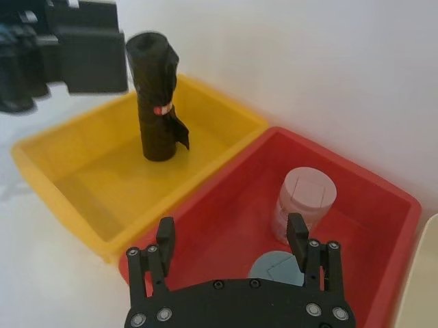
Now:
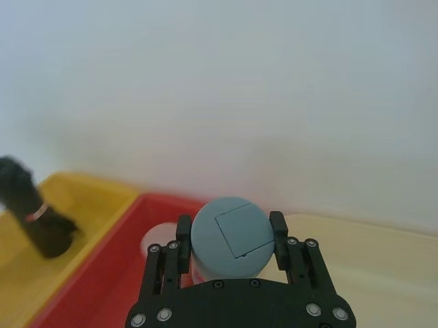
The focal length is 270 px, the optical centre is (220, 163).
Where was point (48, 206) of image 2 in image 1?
[173, 106]
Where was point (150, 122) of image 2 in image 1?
[333, 42]
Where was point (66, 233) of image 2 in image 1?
[174, 141]
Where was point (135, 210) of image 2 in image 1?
[266, 141]
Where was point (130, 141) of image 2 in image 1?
[287, 60]
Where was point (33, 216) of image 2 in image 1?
[161, 111]
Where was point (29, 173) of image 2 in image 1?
[177, 59]
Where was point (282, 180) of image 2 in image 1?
out of view
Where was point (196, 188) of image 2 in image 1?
[337, 141]
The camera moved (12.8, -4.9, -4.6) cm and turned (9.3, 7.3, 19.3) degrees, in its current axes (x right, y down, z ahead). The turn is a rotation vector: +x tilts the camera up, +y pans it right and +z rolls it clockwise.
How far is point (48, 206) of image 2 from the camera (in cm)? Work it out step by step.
Same point in image 1: (173, 106)
Lens distortion: small
Without the rotation = (173, 106) rotated by (-9.3, -7.3, -19.3) degrees = (129, 173)
Disparity in x = 129 - 48 = 81 px
Pixels from centre = 129 - 220 = -91 px
Depth = (focal length × move right - pixels from centre × move ahead) / disparity = (270 × 12.8 - (-91) × (-4.6)) / 81 = (3456 - 418.6) / 81 = 3037.4 / 81 = 37.5 cm
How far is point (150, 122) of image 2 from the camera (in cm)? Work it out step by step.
Same point in image 1: (333, 42)
Lens distortion: small
Without the rotation = (333, 42) rotated by (-9.3, -7.3, -19.3) degrees = (255, 72)
Disparity in x = 255 - 150 = 105 px
Pixels from centre = 255 - 220 = 35 px
Depth = (focal length × move right - pixels from centre × move ahead) / disparity = (270 × 12.8 - 35 × (-4.6)) / 105 = (3456 - (-161)) / 105 = 3617 / 105 = 34.4 cm
